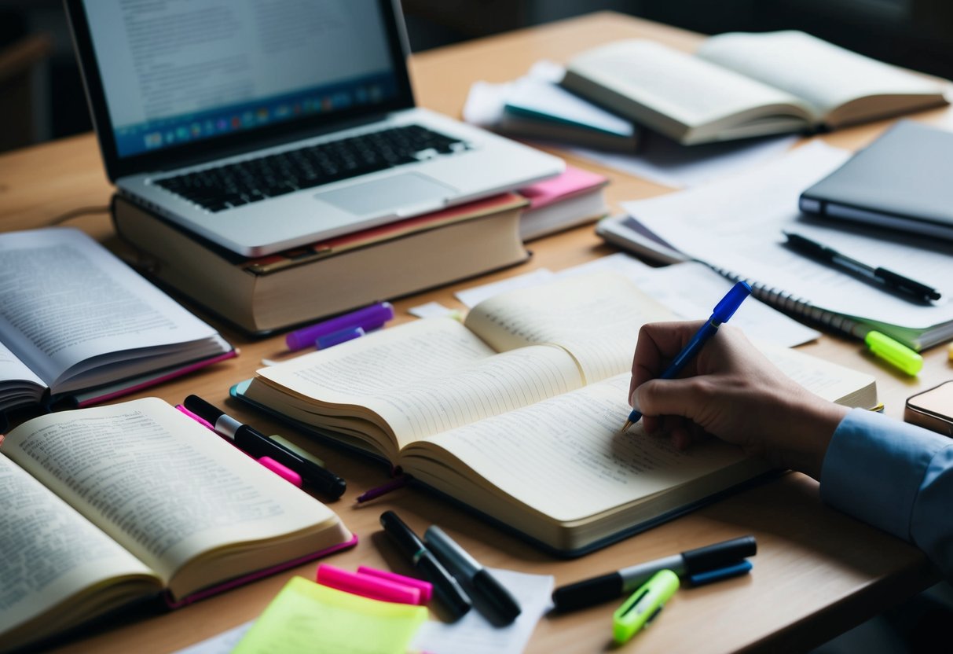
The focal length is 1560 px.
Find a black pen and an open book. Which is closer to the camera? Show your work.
Black pen: pixel (650, 568), depth ≈ 73.1 cm
Open book: pixel (524, 411), depth ≈ 82.5 cm
Comparison: 73.1 < 82.5
Closer to the camera: black pen
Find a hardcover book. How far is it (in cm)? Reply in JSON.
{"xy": [327, 262], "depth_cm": 96.3}
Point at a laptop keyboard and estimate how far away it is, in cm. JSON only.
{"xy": [309, 168], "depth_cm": 106.2}
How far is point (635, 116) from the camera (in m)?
1.268
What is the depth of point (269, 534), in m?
0.737
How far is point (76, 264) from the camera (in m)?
0.993
